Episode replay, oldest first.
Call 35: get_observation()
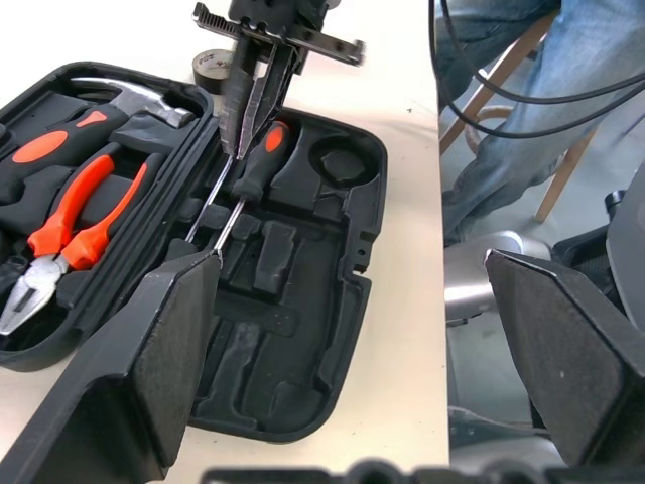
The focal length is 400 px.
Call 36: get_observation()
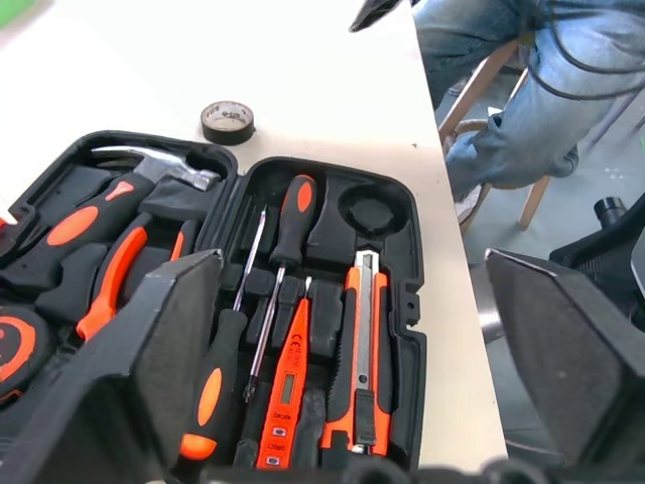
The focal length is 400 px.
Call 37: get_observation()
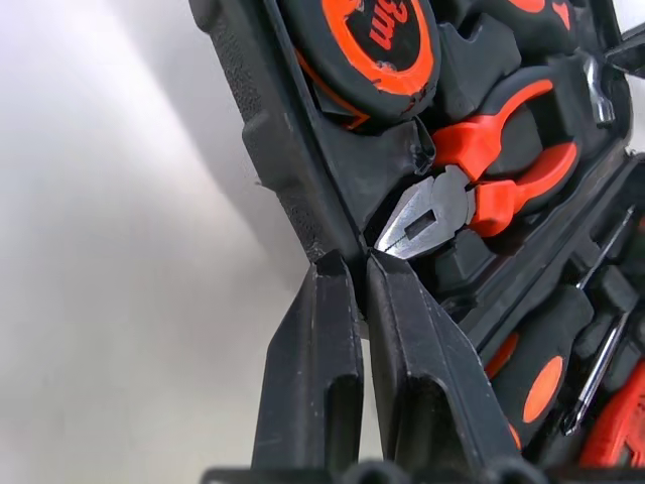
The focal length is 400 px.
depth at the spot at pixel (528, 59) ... 15.5 centimeters
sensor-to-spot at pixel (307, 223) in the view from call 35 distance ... 27.4 centimeters
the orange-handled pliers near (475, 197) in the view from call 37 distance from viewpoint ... 12.5 centimeters
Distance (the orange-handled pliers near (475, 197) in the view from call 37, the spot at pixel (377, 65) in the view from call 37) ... 5.3 centimeters
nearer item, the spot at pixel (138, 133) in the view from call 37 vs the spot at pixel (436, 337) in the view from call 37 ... the spot at pixel (436, 337) in the view from call 37
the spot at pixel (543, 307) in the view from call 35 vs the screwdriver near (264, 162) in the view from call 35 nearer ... the spot at pixel (543, 307) in the view from call 35
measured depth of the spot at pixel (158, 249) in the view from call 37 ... 12.7 centimeters
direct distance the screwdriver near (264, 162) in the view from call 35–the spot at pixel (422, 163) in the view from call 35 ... 13.6 centimeters
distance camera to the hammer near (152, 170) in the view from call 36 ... 29.6 centimeters
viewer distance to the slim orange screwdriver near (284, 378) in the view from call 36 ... 22.2 centimeters
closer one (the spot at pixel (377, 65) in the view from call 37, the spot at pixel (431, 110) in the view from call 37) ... the spot at pixel (377, 65) in the view from call 37
